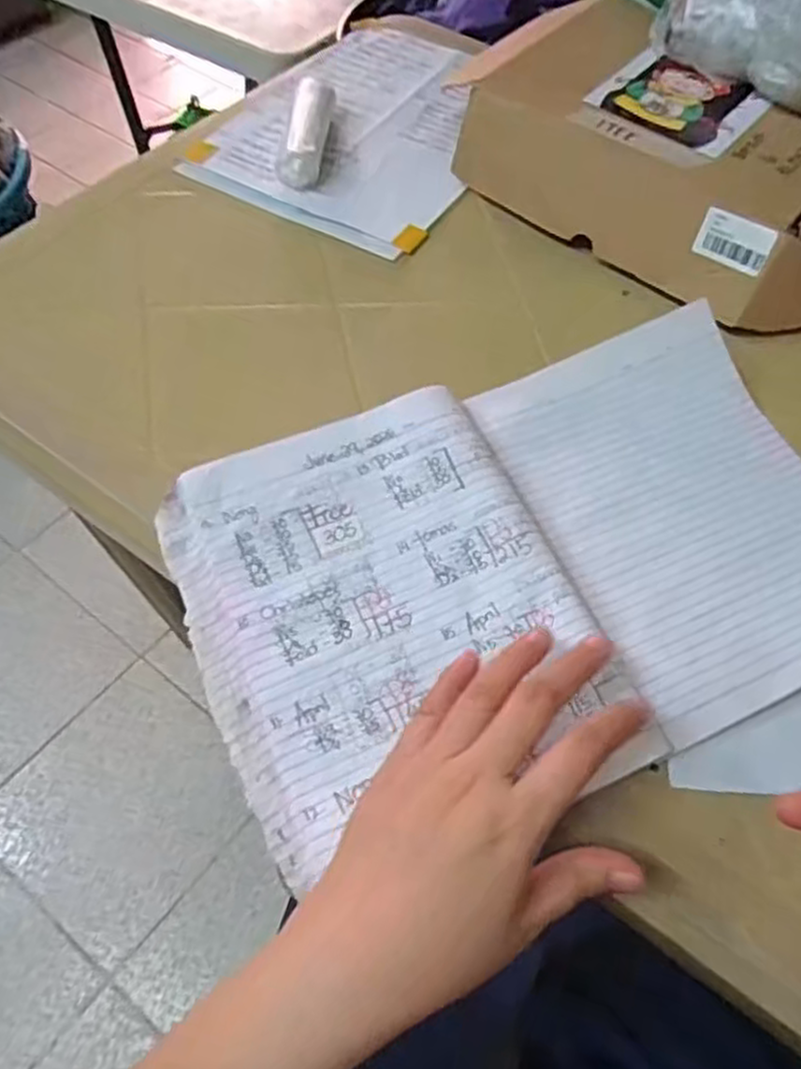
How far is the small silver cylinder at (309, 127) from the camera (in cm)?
60.5
